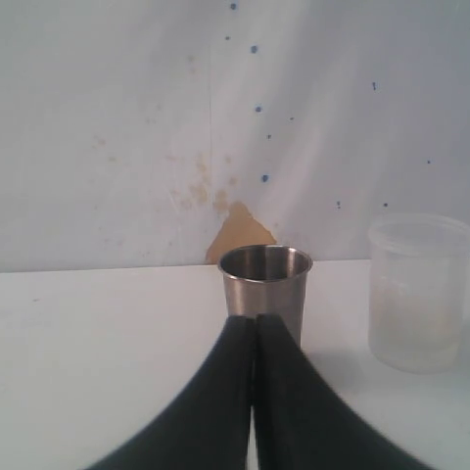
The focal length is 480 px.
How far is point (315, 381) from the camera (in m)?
0.085
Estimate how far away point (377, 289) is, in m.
0.477
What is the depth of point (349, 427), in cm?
7.0
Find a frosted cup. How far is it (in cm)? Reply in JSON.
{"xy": [419, 293], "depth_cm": 44.4}
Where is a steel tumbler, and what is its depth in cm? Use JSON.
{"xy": [266, 293], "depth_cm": 40.4}
